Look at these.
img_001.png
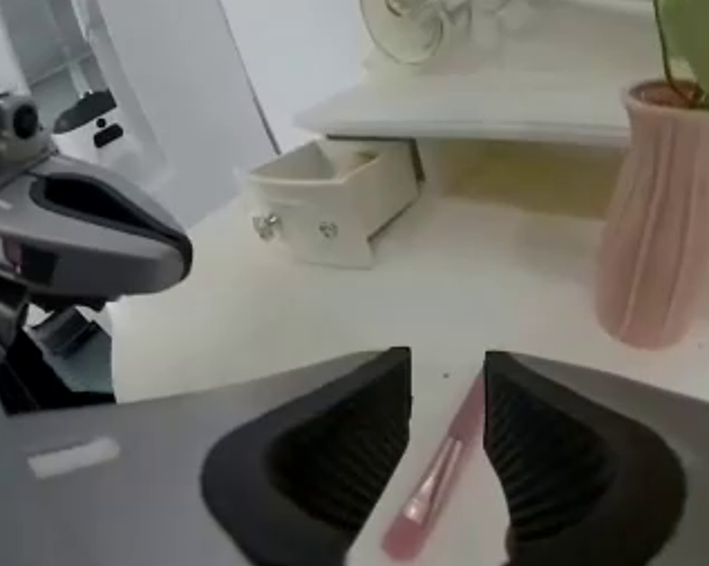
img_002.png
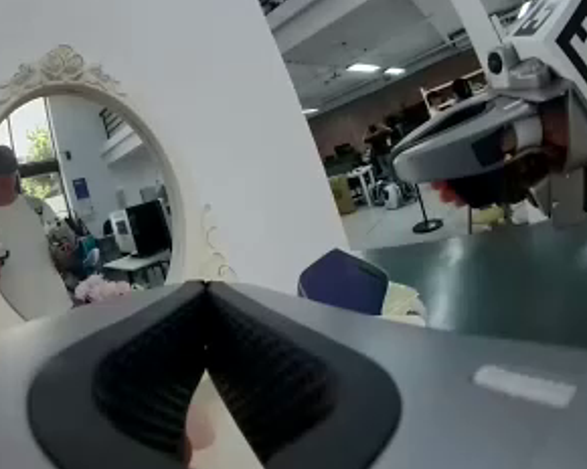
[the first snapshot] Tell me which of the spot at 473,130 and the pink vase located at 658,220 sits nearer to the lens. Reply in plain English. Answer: The pink vase located at 658,220 is the nearer one.
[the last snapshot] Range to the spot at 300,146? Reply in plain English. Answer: It's about 127.3 cm away.
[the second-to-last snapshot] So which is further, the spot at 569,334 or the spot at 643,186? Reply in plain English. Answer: The spot at 569,334 is further.
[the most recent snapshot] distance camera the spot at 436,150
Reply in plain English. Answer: I'd say 20.6 cm.
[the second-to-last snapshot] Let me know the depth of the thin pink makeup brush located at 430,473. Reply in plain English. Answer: The camera is 15.7 cm from the thin pink makeup brush located at 430,473.
